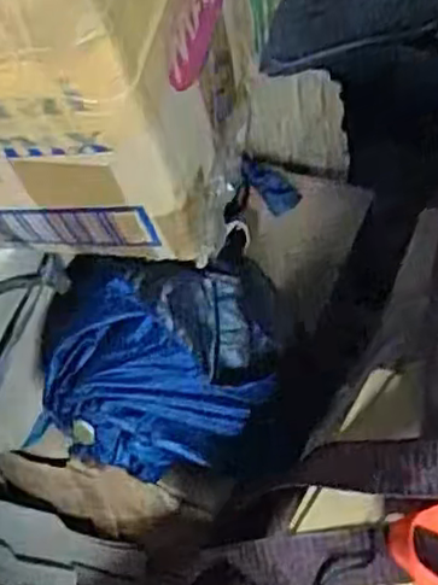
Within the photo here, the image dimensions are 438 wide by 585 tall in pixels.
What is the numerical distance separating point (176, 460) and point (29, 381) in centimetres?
13.2

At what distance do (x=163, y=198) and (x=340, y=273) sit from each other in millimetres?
283

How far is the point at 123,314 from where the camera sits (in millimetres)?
481

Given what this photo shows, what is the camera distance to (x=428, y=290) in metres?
0.46

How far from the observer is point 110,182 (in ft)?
1.20

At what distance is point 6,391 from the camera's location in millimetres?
498

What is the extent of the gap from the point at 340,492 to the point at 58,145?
218mm

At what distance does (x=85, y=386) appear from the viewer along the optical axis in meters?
0.47

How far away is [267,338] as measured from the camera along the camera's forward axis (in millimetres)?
519

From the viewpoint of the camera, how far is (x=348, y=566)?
37.5 centimetres

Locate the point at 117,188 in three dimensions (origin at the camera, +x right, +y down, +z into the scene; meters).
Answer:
(-0.048, -0.047, 0.371)

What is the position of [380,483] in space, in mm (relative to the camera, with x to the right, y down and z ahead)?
(80, 96, 394)

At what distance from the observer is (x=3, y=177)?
14.64 inches

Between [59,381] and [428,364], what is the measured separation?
0.710ft

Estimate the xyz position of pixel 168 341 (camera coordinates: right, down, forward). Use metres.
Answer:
(-0.031, 0.031, 0.478)

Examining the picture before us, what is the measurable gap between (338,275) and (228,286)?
15.6 centimetres

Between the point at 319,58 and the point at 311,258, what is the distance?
165 mm

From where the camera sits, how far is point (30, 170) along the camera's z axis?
1.196 ft
